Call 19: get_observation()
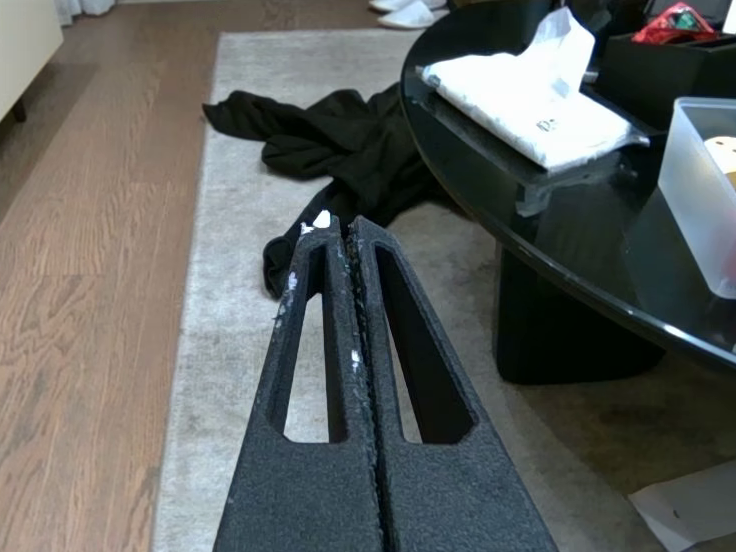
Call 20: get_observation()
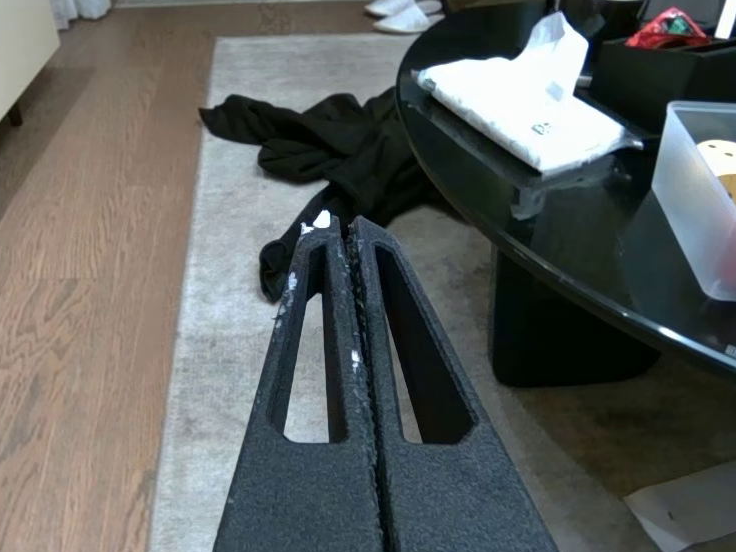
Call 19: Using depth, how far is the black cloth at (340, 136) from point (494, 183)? 84 centimetres.
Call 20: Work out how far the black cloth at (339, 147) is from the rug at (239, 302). 46 centimetres.
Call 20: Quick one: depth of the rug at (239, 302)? 110 centimetres.
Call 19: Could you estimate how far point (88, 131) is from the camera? 148 centimetres.
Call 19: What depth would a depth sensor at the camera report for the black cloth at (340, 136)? 141 centimetres.
